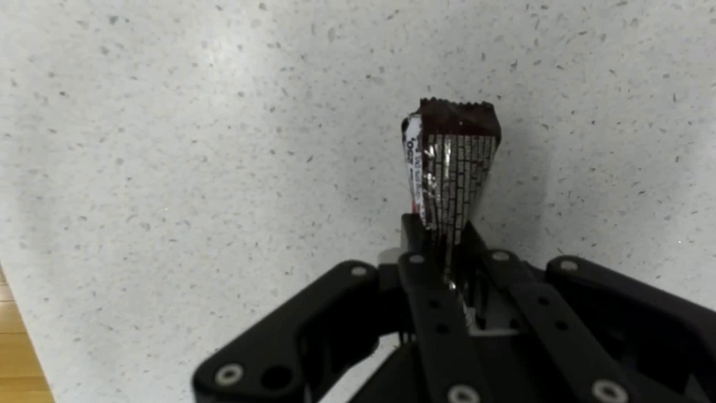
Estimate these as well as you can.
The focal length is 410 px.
What depth does the camera see the dark-wrapped bar near column 460, row 163 at? Answer in a sentence.
=> It's 138 mm away.
For my depth test, please say which of pixel column 680, row 177 and pixel column 226, row 55 is the farther object. Tell me briefly.
=> Probably pixel column 680, row 177.
So is pixel column 648, row 297 further from the camera than 60 mm, would you say?
=> yes
Work out how far pixel column 99, row 148 is from the dark-wrapped bar near column 460, row 163. Tell me briefly.
=> About 146 mm, straight-line.
Out of pixel column 265, row 90 and pixel column 538, row 336, which is closer in? Answer in a sentence.
=> I'd say pixel column 538, row 336.
Report the depth value at pixel column 314, row 64. Answer in a sentence.
=> The camera is 161 mm from pixel column 314, row 64.
